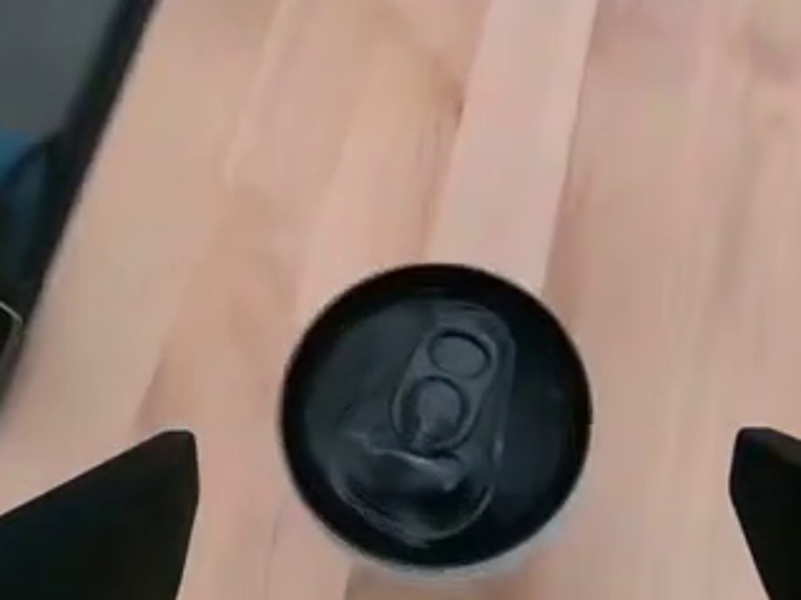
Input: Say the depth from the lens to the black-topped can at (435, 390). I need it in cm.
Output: 14.4
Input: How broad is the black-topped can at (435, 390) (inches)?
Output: 2.1
